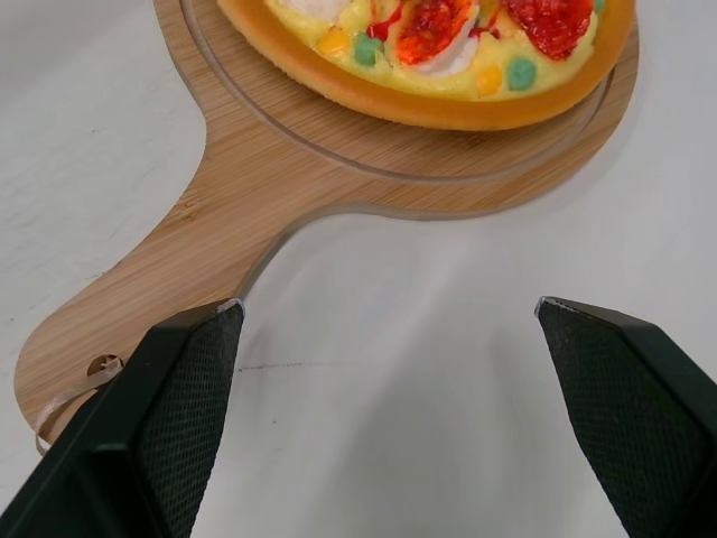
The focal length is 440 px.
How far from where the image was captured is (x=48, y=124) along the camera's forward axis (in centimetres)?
14.4

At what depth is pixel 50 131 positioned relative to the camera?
0.471 feet

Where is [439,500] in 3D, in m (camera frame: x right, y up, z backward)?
(0.024, -0.068, -0.130)

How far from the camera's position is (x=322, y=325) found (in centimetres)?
13.8

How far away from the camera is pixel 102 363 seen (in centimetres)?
12.2

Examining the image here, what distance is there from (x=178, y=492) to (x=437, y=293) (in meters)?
0.10

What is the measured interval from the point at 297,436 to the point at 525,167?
11.8cm

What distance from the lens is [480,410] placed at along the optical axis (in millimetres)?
137

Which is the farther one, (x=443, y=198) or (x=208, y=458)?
(x=443, y=198)

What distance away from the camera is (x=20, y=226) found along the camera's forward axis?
135 millimetres

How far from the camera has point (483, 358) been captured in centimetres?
14.2

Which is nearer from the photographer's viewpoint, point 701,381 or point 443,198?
point 701,381

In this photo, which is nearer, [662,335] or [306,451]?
[662,335]

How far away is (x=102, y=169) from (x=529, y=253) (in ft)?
0.48

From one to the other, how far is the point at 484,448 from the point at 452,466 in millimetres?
12

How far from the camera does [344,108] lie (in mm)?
151

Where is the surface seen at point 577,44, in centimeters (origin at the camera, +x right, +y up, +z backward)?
(7.5, 7.8, -15.0)

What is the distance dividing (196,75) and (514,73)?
0.349 ft

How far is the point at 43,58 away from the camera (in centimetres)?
14.9

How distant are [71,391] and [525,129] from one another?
0.17m

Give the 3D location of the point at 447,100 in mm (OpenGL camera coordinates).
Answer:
(28, 55, -140)
